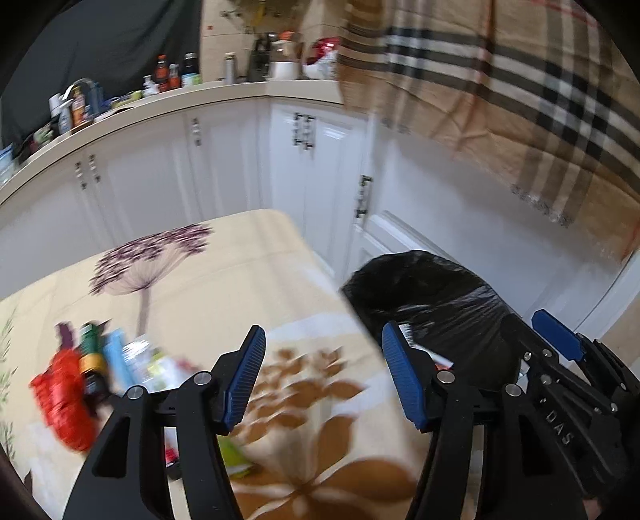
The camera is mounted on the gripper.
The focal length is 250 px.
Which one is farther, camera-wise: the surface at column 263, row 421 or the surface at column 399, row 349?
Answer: surface at column 263, row 421
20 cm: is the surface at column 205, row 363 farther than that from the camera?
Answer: no
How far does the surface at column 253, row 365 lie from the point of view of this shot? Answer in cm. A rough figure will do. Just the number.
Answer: 9
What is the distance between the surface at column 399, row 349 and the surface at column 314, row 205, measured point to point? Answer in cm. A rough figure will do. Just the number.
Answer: 78
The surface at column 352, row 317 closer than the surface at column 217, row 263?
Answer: yes
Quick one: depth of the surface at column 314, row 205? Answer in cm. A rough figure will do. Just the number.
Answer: 83
